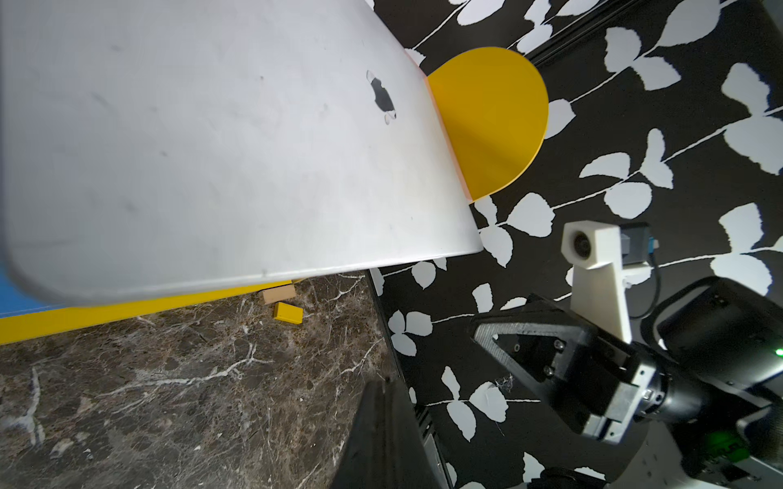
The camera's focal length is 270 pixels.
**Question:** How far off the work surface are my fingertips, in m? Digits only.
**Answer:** 0.417

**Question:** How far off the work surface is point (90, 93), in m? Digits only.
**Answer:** 0.419

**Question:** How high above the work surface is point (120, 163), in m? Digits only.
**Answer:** 0.419

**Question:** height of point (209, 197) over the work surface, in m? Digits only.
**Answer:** 0.420

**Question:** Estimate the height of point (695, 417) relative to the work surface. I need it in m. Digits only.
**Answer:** 0.524

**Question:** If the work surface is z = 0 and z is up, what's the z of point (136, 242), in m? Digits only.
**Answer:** 0.419

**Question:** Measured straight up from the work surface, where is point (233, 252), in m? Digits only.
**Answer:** 0.420

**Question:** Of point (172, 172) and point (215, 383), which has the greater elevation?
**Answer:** point (172, 172)

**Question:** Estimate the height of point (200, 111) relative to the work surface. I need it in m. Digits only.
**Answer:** 0.420

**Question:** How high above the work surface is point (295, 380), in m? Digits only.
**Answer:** 0.000

